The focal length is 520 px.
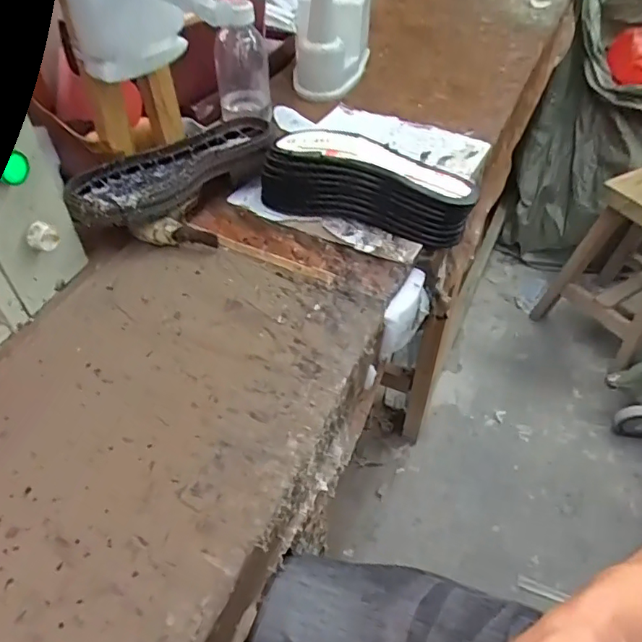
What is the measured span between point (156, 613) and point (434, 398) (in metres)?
0.986

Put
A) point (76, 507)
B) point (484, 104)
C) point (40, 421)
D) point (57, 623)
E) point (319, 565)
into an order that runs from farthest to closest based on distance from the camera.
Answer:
point (484, 104) > point (319, 565) > point (40, 421) > point (76, 507) > point (57, 623)

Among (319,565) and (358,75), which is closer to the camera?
(319,565)

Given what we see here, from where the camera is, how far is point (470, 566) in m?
0.995

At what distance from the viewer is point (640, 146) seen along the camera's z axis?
1.216 meters

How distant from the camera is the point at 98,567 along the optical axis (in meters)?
0.348

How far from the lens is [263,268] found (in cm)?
55.0

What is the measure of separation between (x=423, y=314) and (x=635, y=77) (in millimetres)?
992

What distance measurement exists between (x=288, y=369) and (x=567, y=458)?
0.929m

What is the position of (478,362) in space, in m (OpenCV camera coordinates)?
(0.400, 0.105, 1.323)

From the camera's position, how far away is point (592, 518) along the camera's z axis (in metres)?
1.058

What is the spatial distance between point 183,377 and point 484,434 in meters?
0.915

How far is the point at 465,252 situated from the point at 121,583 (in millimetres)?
549

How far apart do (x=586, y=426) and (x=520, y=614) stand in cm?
94.5

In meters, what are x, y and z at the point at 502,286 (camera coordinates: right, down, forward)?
(0.523, -0.099, 1.504)

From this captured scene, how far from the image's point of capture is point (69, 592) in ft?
1.107

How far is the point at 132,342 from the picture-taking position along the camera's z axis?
48.0 cm

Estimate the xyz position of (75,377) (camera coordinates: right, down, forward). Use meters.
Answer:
(-0.213, 0.049, 0.453)

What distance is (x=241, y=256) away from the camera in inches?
22.18

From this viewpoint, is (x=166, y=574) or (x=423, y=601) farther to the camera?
(x=423, y=601)

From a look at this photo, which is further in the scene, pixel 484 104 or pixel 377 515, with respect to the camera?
pixel 377 515

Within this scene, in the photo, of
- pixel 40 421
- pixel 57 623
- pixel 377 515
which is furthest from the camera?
pixel 377 515

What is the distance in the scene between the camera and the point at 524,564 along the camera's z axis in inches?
39.28
